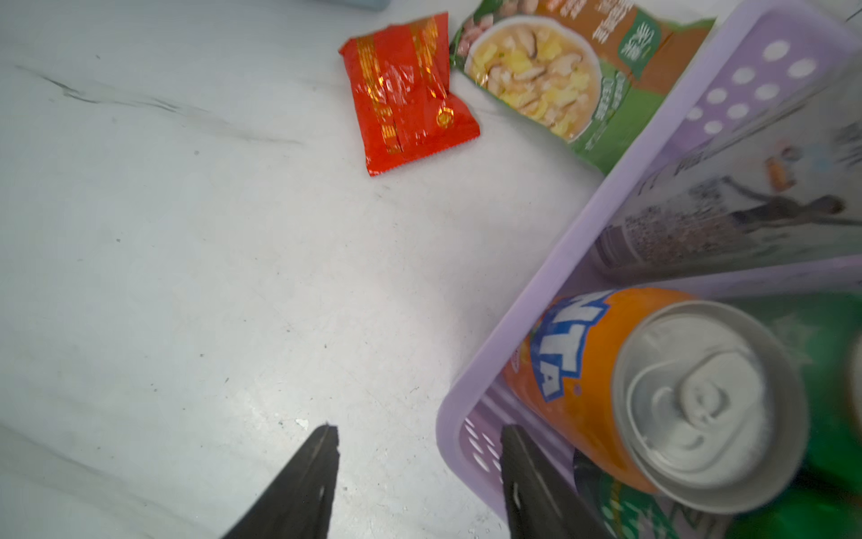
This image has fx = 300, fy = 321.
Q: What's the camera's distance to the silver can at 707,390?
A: Approximately 3.4 inches.
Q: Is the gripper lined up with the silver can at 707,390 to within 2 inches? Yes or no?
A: No.
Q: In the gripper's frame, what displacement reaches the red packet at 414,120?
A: 0.2 inches left; 3.2 inches up; 6.5 inches forward.
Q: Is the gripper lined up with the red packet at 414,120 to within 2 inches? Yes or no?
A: No.
